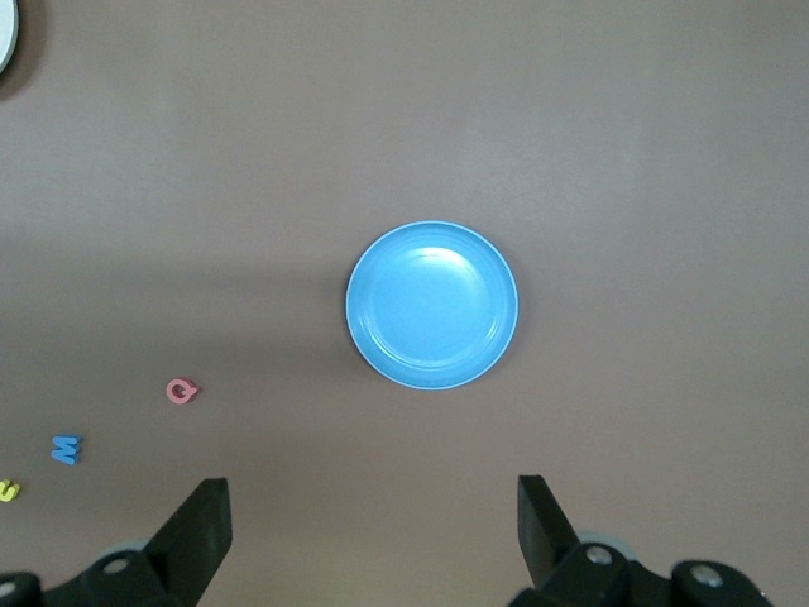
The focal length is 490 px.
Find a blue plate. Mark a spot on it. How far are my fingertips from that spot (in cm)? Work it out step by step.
Where the fingertips would meet: at (375, 483), depth ≈ 16.4 cm
Blue plate: at (431, 300), depth ≈ 58.1 cm
Ahead = object depth − fingertip depth = 58.1 − 16.4 = 41.7 cm
Right of the fingertips ≈ 4.0 cm
Down from the fingertips ≈ -6.6 cm
Straight-line distance = √(ahead² + right² + down²) = √(41.7² + 4.0² + (-6.6)²) = 42.4 cm
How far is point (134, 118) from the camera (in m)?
0.564
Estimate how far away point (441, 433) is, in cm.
61.2
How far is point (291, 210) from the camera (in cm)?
57.4
